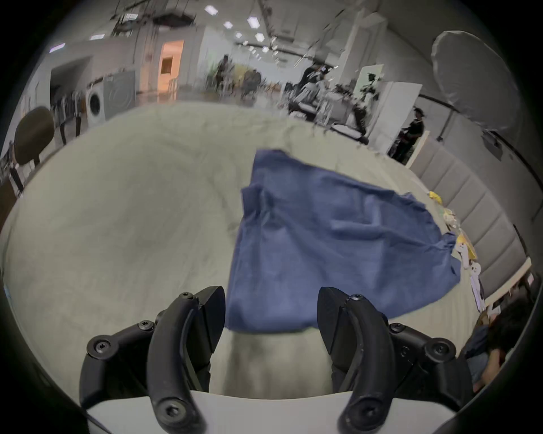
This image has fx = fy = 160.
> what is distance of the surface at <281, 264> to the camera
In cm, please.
16.3
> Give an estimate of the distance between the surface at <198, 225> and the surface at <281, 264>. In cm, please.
10.3
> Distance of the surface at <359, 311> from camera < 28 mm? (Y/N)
N
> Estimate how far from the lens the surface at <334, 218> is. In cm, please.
23.7
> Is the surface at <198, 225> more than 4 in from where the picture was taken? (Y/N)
Y
